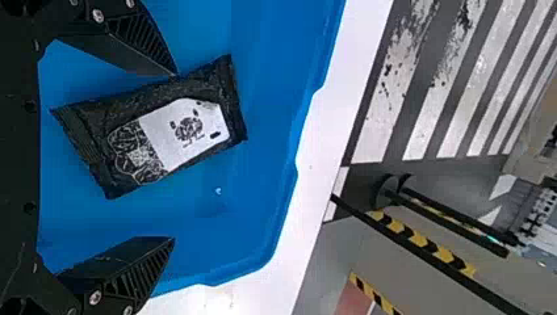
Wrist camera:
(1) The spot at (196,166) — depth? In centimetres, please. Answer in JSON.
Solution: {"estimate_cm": 30.3}
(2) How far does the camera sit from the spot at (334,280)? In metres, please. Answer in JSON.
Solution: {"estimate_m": 2.474}
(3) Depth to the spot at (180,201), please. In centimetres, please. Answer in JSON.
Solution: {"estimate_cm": 30.5}
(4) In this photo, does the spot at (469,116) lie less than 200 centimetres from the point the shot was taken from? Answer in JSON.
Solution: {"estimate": false}
